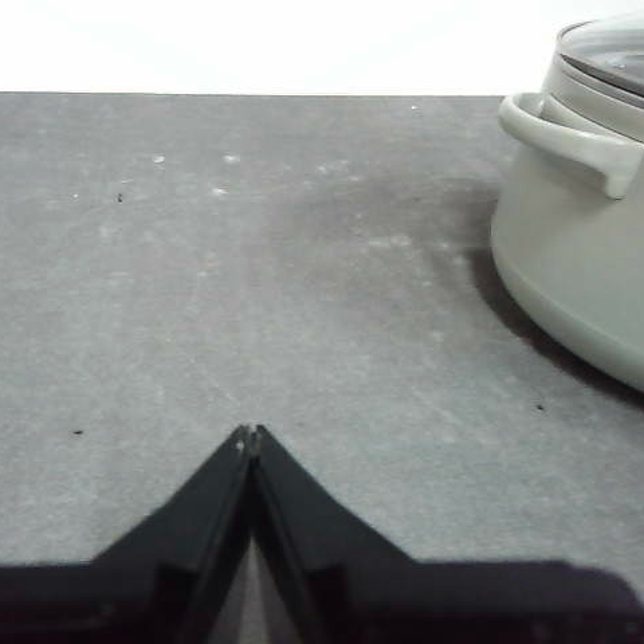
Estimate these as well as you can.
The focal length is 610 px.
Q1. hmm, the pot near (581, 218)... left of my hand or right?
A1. right

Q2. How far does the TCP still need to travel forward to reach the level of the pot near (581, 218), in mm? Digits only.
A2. 163

